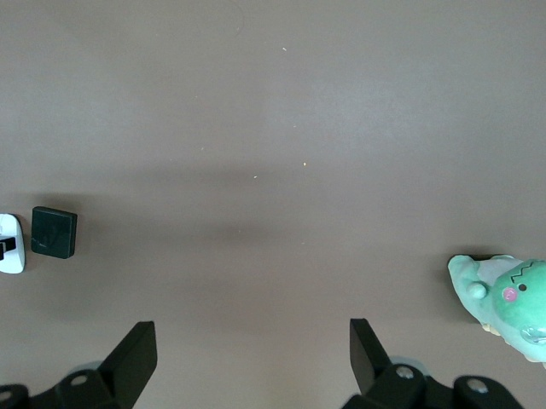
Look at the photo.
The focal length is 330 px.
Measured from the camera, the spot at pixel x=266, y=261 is 0.572 meters away.
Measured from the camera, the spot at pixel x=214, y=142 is 0.539 meters away.
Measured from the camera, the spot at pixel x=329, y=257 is 0.562 meters away.
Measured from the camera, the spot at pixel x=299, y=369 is 0.609 meters away.
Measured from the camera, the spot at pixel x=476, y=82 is 0.489 meters away.
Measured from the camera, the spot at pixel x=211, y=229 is 0.569 meters away.
